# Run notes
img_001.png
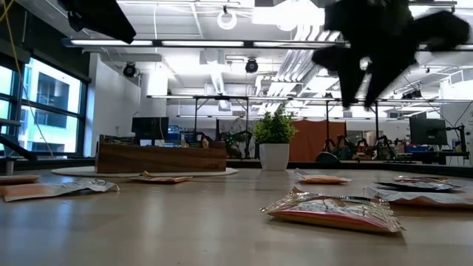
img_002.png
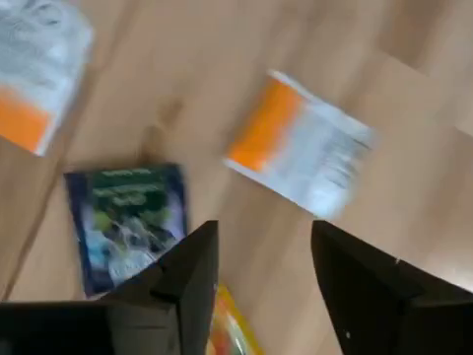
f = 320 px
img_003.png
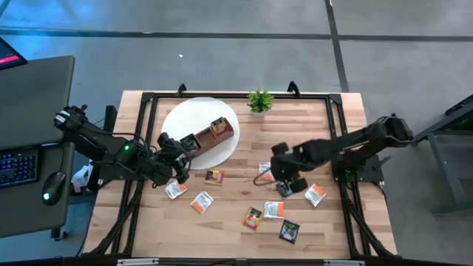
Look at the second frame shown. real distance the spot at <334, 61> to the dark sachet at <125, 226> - 16.7 cm
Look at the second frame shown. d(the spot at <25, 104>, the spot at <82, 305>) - 18.1 cm
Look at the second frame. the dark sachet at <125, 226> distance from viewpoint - 19.1 cm
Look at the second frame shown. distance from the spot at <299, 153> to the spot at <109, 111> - 11.9 cm
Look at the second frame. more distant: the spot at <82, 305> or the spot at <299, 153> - the spot at <299, 153>
